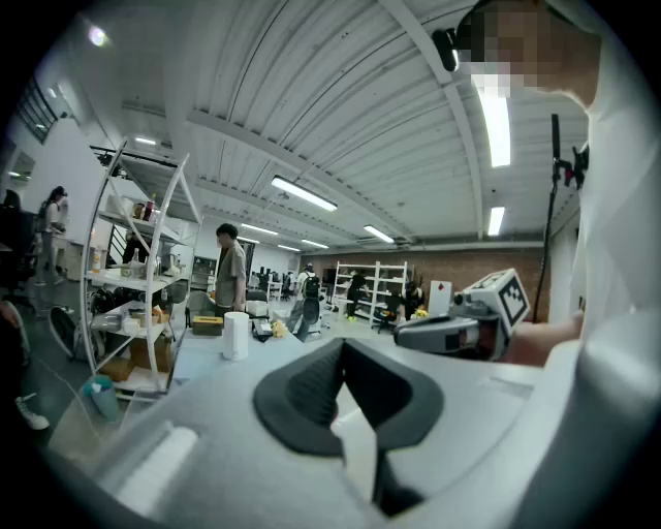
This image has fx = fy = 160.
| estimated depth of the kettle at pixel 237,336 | 2.2 ft |
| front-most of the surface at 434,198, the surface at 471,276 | the surface at 434,198 |
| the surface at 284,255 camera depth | 20.3 ft |
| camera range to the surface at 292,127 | 4.8 ft |
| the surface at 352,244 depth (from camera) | 18.3 ft |
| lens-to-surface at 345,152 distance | 5.9 ft |
